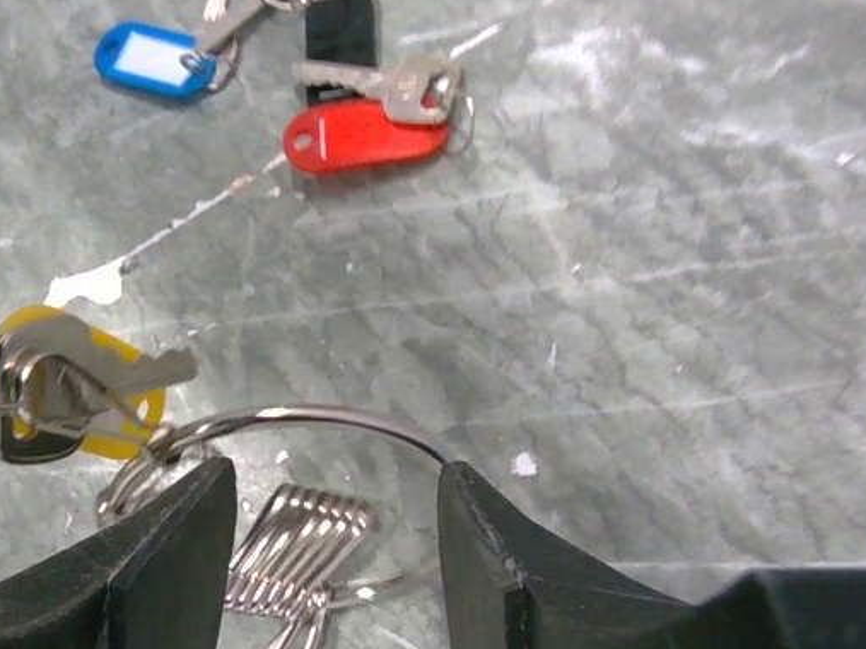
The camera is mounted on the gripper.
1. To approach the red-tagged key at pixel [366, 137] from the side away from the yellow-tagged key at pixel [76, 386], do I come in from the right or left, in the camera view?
right
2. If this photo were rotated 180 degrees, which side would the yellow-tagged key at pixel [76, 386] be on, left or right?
right
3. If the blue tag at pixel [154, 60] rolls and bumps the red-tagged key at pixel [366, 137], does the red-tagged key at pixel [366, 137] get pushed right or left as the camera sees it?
right
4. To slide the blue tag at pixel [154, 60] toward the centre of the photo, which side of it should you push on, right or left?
left
